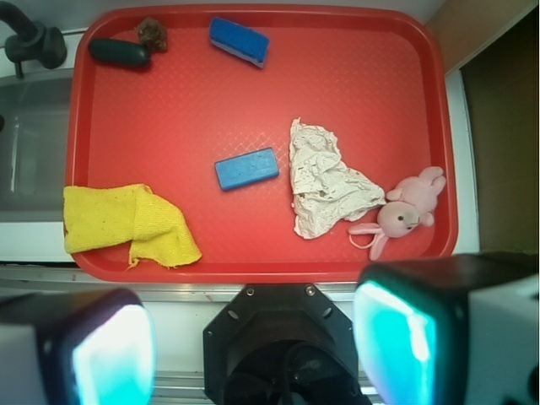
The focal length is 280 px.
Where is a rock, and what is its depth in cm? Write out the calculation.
Position in the image: (153, 35)
Endpoints: (144, 45), (163, 26)
Size in pixels = √((163 - 144)² + (45 - 26)²) = 27 px
Physical size ≈ 3.2 cm
Distance from the camera = focal length · physical size / size in pixels = 280 · 3.2 / 27 = 33.2 cm
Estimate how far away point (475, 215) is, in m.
0.33
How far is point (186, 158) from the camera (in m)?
0.31
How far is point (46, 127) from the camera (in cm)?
32.5
